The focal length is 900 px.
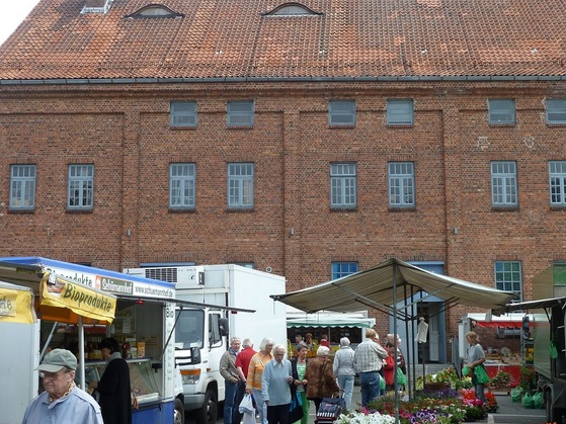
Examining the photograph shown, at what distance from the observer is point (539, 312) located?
20.0 m

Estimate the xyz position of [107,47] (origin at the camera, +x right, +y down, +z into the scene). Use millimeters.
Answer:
(-6672, -6287, 34363)

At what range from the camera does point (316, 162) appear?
32153 millimetres

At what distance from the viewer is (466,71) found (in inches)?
1273

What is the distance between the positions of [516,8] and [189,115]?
46.3 feet

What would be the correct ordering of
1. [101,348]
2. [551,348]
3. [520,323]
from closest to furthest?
1. [101,348]
2. [551,348]
3. [520,323]

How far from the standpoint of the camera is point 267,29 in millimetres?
35578

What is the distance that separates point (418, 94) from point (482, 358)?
44.2 ft

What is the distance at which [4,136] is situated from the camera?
32575 millimetres

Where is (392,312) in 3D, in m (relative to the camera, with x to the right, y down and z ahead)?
(1.61, 1.47, 13.29)

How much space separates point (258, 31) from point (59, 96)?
26.9ft

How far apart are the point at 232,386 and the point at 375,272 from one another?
5.86m

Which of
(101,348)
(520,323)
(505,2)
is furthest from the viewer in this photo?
(505,2)

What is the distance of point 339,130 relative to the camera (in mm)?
32314

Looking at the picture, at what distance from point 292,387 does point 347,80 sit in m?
18.7

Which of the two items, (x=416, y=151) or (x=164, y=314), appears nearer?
(x=164, y=314)

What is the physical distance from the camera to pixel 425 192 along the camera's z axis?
31811mm

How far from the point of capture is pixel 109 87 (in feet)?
107

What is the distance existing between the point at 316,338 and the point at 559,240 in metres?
9.15

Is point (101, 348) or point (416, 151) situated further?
point (416, 151)

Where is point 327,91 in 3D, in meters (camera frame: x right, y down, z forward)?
(1.60, -4.33, 32.39)

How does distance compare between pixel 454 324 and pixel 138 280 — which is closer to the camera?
pixel 138 280

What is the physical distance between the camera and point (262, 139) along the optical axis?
3234 centimetres
